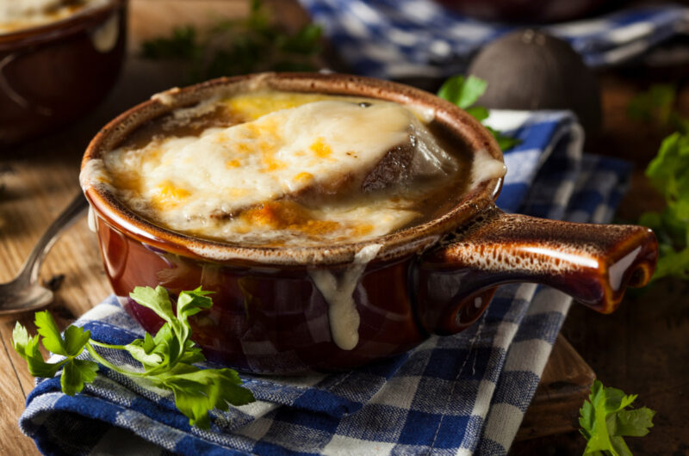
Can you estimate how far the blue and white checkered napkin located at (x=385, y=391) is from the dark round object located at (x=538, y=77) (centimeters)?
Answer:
23.1 centimeters
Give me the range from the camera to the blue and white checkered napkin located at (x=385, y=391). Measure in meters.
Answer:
0.378 meters
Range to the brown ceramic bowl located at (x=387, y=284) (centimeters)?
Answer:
35.2 centimeters
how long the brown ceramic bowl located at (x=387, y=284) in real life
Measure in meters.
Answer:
0.164 meters
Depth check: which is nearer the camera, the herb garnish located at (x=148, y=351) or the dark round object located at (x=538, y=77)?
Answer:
the herb garnish
